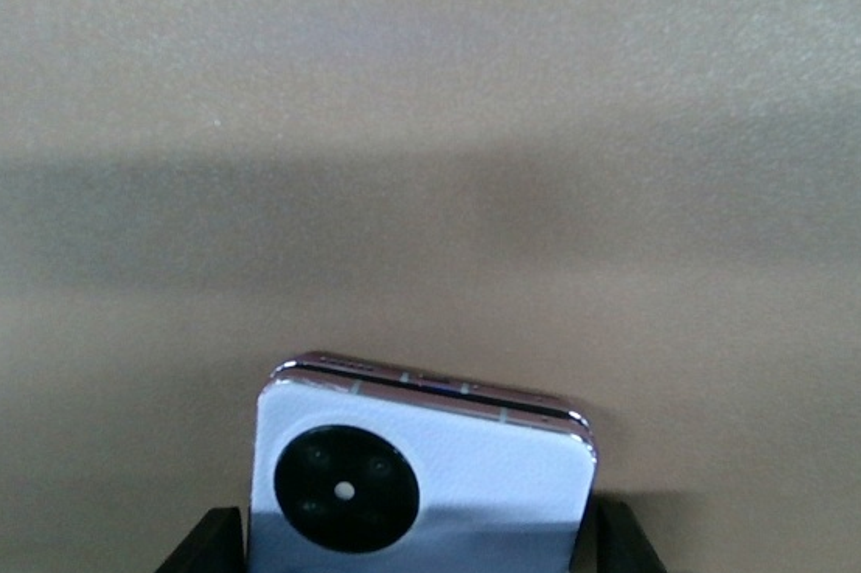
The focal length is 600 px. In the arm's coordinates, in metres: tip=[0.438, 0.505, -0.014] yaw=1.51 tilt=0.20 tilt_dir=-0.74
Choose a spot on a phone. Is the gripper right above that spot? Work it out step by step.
Phone: at (417, 503)
Spot straight below the gripper: (421, 516)
Offset right in the picture ≈ 0.005 m
Offset up in the picture ≈ 0.023 m
Picture right, in the arm's axes = (cos(yaw), sin(yaw)) = (cos(1.51), sin(1.51)) = (0.061, 0.998)
Picture up, in the arm's axes = (-sin(yaw), cos(yaw)) = (-0.998, 0.061)
Move = offset right × picture right + offset up × picture up = 0.005 × (0.061, 0.998) + 0.023 × (-0.998, 0.061) = (-0.023, 0.006) m
Target = tip + move = (0.438, 0.505) + (-0.023, 0.006) = (0.415, 0.511) m
Distance to move = √((-0.023)² + 0.006²) = 0.024 m
Lined up (within 0.02 m)? 0.024 ≥ 0.02, so no
